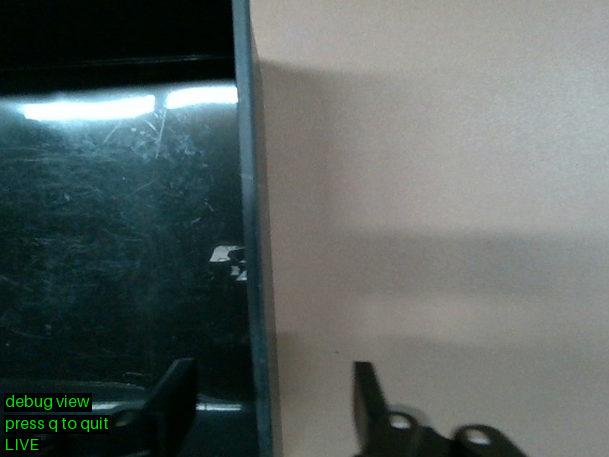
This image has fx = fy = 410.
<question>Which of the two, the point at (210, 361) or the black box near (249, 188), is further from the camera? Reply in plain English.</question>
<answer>The more distant is the point at (210, 361).</answer>
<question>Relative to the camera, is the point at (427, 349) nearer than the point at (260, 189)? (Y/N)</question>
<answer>N</answer>
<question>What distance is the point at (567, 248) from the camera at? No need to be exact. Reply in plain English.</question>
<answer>That's 20 cm.</answer>
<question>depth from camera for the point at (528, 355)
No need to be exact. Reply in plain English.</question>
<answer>That's 21 cm.</answer>
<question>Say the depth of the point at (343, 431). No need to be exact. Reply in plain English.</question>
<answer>I'd say 22 cm.</answer>
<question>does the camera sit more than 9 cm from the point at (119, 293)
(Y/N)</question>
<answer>Y</answer>
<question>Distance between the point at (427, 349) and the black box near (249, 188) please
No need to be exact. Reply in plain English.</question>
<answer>Looks like 15 cm.</answer>
